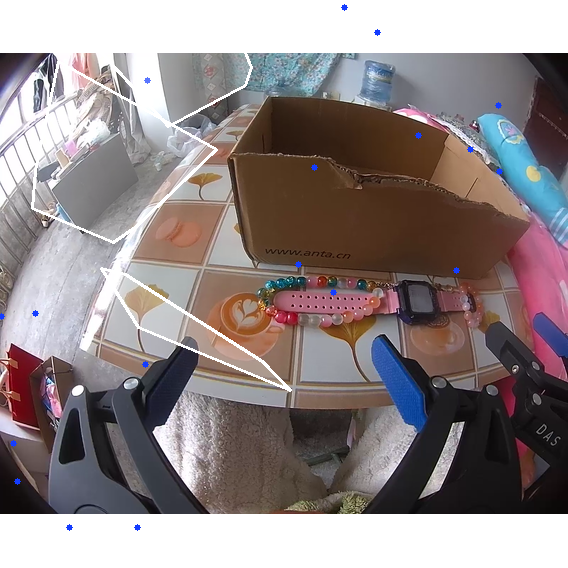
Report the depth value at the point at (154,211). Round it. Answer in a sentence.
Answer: From the look of it, the point at (154,211) is 25 centimeters from the camera.
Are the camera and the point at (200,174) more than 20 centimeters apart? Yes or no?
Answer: yes
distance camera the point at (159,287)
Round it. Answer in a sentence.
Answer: The camera's distance to the point at (159,287) comes out to 19 centimeters.
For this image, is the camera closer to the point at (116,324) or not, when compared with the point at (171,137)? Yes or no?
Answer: yes
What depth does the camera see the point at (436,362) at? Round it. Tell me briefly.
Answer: The depth at the point at (436,362) is 16 centimeters.
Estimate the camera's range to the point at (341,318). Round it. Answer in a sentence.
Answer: In this image, the depth of the point at (341,318) is roughly 17 centimeters.
